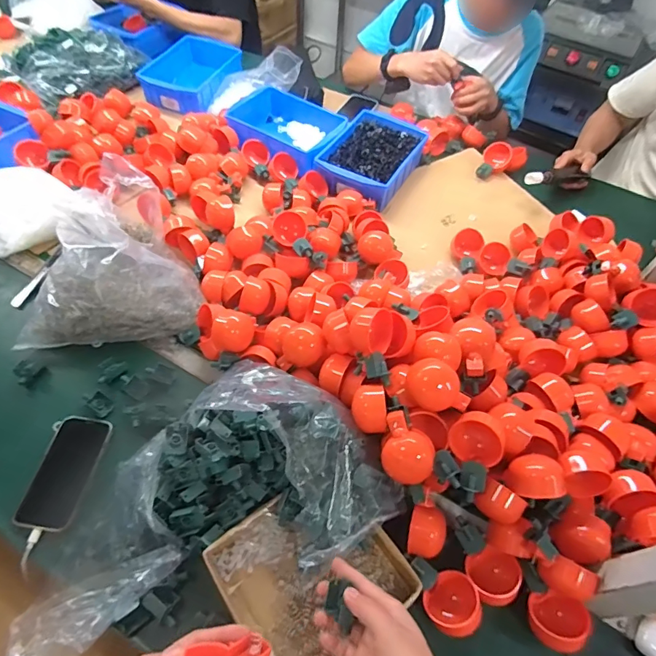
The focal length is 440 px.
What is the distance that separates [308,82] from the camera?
112.1 cm

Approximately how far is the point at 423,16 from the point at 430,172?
428 mm

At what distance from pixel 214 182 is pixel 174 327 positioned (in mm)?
373

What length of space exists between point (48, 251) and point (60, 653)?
25.92 inches

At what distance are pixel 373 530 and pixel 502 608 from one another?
18.1cm

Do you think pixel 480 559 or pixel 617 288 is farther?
pixel 617 288

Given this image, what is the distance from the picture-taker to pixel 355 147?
1.004 meters

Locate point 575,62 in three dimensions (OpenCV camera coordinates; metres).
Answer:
(0.842, -0.900, 1.502)

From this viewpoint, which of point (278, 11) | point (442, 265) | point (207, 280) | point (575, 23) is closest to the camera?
point (207, 280)

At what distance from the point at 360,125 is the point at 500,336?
0.618 m

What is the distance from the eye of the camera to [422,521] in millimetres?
544

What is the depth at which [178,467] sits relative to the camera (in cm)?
54.2

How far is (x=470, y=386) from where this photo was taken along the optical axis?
583 mm

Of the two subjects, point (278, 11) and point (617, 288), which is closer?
point (617, 288)

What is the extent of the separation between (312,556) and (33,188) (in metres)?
0.789

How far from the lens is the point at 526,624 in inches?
20.66

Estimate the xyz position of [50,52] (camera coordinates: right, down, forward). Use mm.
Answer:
(-674, -670, 1075)

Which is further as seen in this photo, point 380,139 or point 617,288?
point 380,139

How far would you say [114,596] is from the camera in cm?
49.7

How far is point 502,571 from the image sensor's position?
1.782 ft

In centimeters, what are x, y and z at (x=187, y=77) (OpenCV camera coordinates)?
(-38.8, -69.4, 122.3)

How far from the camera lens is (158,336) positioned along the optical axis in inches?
28.74

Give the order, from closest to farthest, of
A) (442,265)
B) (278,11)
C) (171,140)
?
(442,265)
(171,140)
(278,11)
